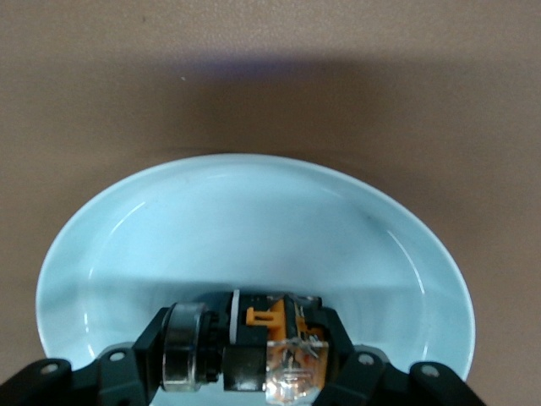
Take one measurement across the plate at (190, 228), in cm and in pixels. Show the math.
Actual size ≈ 16.0 cm
Edge pixels: (46, 258), (458, 269)
Size in pixels = √((458 - 46)² + (269 - 258)²) = 412 px
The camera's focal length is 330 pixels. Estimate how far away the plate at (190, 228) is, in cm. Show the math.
Depth = focal length · actual size / size in pixels = 330 · 16.0 / 412 = 12.8 cm
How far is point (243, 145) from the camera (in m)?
0.127
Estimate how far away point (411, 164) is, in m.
0.126
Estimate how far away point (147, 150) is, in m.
0.129
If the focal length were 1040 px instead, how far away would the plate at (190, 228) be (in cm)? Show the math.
Depth = focal length · actual size / size in pixels = 1040 · 16.0 / 412 = 40.4 cm
